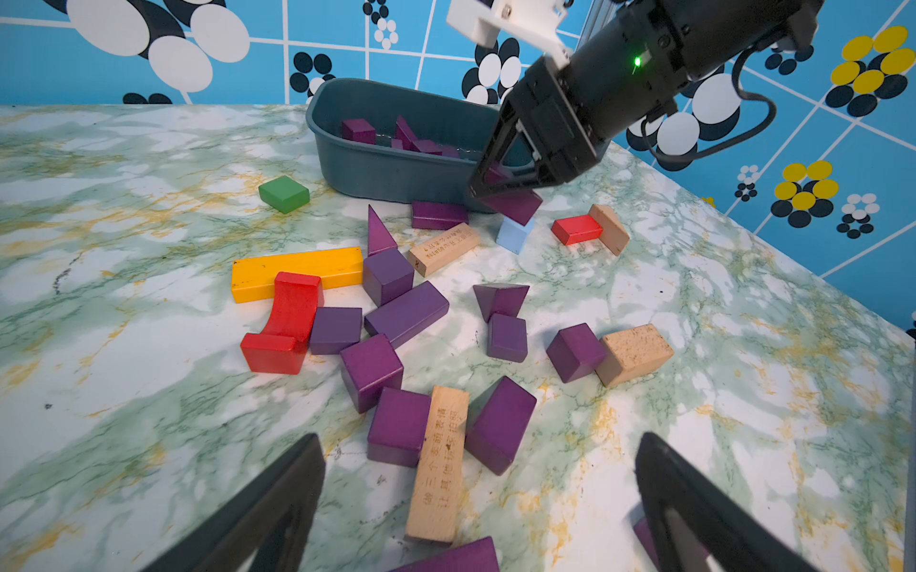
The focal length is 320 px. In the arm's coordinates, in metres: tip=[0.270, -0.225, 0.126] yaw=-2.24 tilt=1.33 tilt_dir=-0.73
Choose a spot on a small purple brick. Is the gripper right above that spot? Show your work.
Small purple brick: at (402, 412)
Going straight down, the gripper lands at: (426, 533)
Error right in the picture ≈ -0.022 m
Error up in the picture ≈ 0.049 m
Picture right, in the arm's axes = (cos(yaw), sin(yaw)) = (cos(-2.24), sin(-2.24)) = (-0.620, -0.784)
Picture up, in the arm's axes = (-sin(yaw), cos(yaw)) = (0.784, -0.620)
Move = error right × picture right + error up × picture up = -0.022 × (-0.620, -0.784) + 0.049 × (0.784, -0.620) = (0.052, -0.013) m
Goal = tip + move = (0.270, -0.225) + (0.052, -0.013) = (0.322, -0.238) m
Distance to move = √(0.052² + (-0.013)²) = 0.054 m
Lined up (within 0.02 m)? 0.054 ≥ 0.02, so no
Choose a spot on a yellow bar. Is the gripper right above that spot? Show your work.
Yellow bar: at (335, 265)
Going straight down, the gripper lands at: (426, 533)
Error right in the picture ≈ -0.093 m
Error up in the picture ≈ 0.160 m
Picture right, in the arm's axes = (cos(yaw), sin(yaw)) = (cos(-2.24), sin(-2.24)) = (-0.620, -0.784)
Picture up, in the arm's axes = (-sin(yaw), cos(yaw)) = (0.784, -0.620)
Move = error right × picture right + error up × picture up = -0.093 × (-0.620, -0.784) + 0.160 × (0.784, -0.620) = (0.183, -0.026) m
Goal = tip + move = (0.270, -0.225) + (0.183, -0.026) = (0.453, -0.251) m
Distance to move = √(0.183² + (-0.026)²) = 0.185 m
Lined up (within 0.02 m)? 0.185 ≥ 0.02, so no
